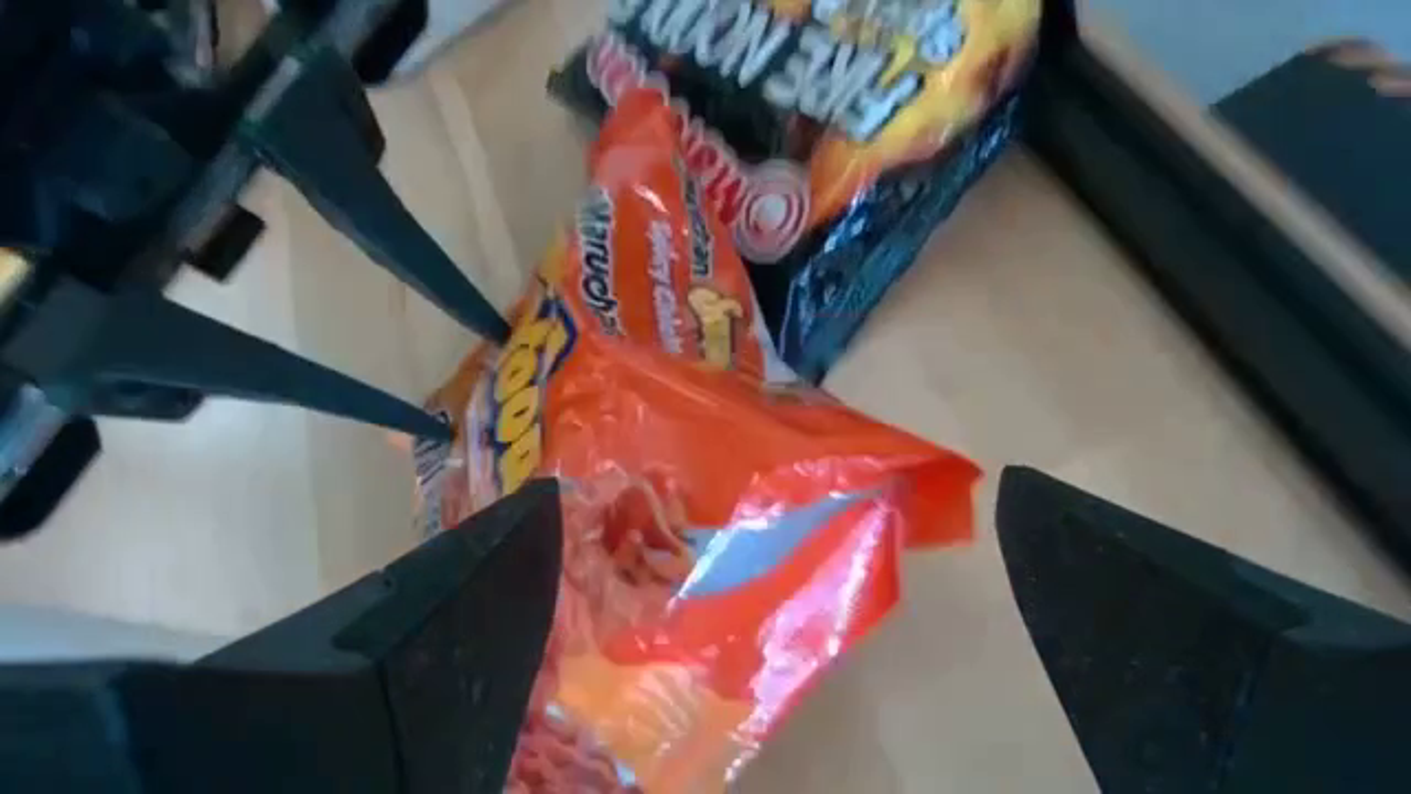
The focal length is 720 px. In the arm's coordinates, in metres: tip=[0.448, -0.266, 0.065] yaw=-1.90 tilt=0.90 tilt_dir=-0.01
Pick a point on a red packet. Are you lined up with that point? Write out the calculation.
Red packet: at (664, 486)
Spot straight below the gripper: (798, 544)
Error right in the picture ≈ -0.022 m
Error up in the picture ≈ 0.012 m
Picture right, in the arm's axes = (cos(yaw), sin(yaw)) = (cos(-1.90), sin(-1.90)) = (-0.323, -0.946)
Picture up, in the arm's axes = (-sin(yaw), cos(yaw)) = (0.946, -0.323)
Move = error right · picture right + error up · picture up = -0.022 · (-0.323, -0.946) + 0.012 · (0.946, -0.323) = (0.018, 0.017) m
New position = tip + move = (0.448, -0.266) + (0.018, 0.017) = (0.466, -0.249) m
Distance to move = √(0.018² + 0.017²) = 0.025 m
Lined up (within 0.02 m)? 0.025 ≥ 0.02, so no
